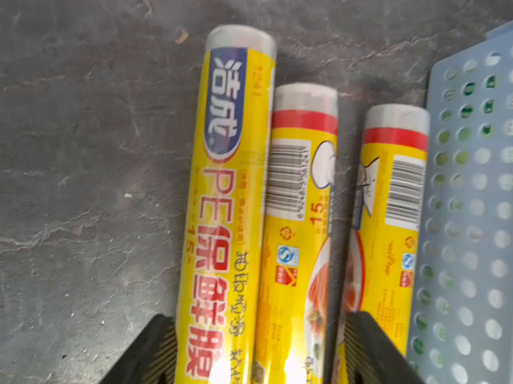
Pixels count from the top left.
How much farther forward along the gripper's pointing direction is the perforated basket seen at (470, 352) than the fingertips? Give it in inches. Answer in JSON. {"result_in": 1.7}
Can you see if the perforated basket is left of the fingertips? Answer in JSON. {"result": false}
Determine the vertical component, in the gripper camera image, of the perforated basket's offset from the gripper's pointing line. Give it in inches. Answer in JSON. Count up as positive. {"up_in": -2.9}
